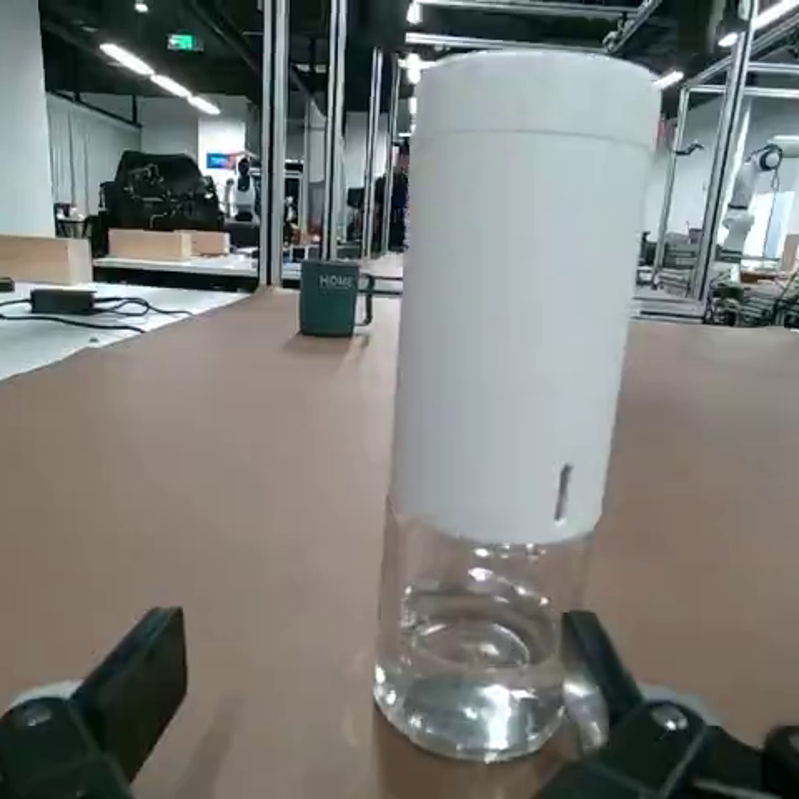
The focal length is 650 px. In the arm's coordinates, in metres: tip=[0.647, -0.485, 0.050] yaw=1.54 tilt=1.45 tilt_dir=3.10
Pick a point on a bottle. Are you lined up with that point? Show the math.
Bottle: pixel (533, 142)
Going straight down, the gripper lands at: (369, 796)
Gap right in the image ≈ 0.028 m
Gap up in the image ≈ 0.008 m
Image right, in the arm's axes = (cos(yaw), sin(yaw)) = (cos(1.54), sin(1.54)) = (0.031, 1.000)
Image up, in the arm's axes = (-sin(yaw), cos(yaw)) = (-1.000, 0.031)
Move = gap right · image right + gap up · image up = 0.028 · (0.031, 1.000) + 0.008 · (-1.000, 0.031) = (-0.007, 0.028) m
New position = tip + move = (0.647, -0.485) + (-0.007, 0.028) = (0.640, -0.457) m
Distance to move = √((-0.007)² + 0.028²) = 0.029 m
Lined up (within 0.02 m)? 0.029 ≥ 0.02, so no
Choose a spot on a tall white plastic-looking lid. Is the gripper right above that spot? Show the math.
Tall white plastic-looking lid: pixel (500, 90)
Going straight down, the gripper lands at: (369, 796)
Gap right in the image ≈ 0.020 m
Gap up in the image ≈ 0.009 m
Image right, in the arm's axes = (cos(yaw), sin(yaw)) = (cos(1.54), sin(1.54)) = (0.031, 1.000)
Image up, in the arm's axes = (-sin(yaw), cos(yaw)) = (-1.000, 0.031)
Move = gap right · image right + gap up · image up = 0.020 · (0.031, 1.000) + 0.009 · (-1.000, 0.031) = (-0.008, 0.020) m
New position = tip + move = (0.647, -0.485) + (-0.008, 0.020) = (0.639, -0.465) m
Distance to move = √((-0.008)² + 0.020²) = 0.022 m
Lined up (within 0.02 m)? 0.022 ≥ 0.02, so no
